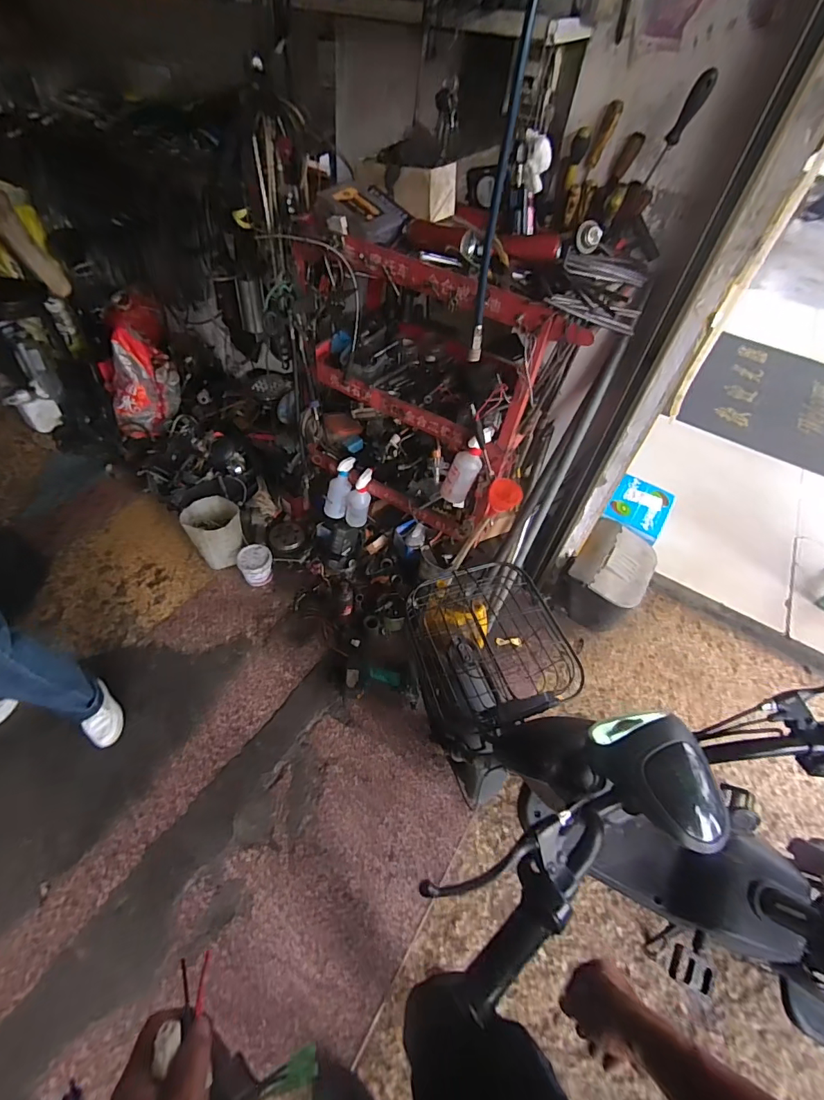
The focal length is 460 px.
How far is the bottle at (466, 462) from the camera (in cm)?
117.6
